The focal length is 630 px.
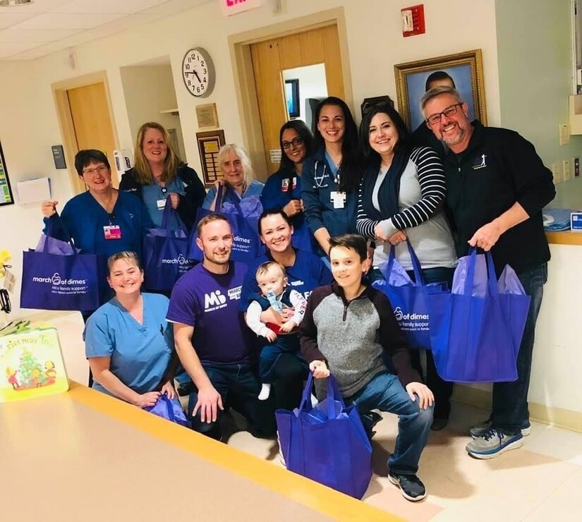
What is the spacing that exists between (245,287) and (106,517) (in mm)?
1613

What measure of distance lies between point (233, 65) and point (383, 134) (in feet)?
4.93

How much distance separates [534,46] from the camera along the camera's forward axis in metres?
2.76

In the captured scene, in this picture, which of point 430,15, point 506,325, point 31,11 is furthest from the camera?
point 31,11

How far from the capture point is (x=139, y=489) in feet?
4.05

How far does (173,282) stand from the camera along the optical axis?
3266 mm

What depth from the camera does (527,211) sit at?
2301mm

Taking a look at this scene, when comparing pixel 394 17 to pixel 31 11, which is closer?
pixel 394 17

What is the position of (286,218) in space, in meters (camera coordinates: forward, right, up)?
(2.69, -0.02, 0.18)

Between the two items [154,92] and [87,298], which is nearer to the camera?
[87,298]

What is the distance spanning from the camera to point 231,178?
333 centimetres

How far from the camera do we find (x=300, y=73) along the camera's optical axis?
3.48 meters

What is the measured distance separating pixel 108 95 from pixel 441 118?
318cm

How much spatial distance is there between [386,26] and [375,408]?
171 cm

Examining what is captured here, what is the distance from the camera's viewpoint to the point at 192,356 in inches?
103

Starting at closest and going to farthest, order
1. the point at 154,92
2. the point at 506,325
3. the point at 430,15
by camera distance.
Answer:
the point at 506,325 → the point at 430,15 → the point at 154,92

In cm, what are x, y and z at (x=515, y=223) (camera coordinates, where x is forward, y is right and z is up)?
(231, 82, 14)

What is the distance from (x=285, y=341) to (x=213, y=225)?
1.93ft

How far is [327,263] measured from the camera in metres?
2.82

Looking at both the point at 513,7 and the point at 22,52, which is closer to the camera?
the point at 513,7

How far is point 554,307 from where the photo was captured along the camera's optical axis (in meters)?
2.59

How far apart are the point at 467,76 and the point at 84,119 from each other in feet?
12.0

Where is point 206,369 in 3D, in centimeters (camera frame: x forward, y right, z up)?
(280, -38, -48)
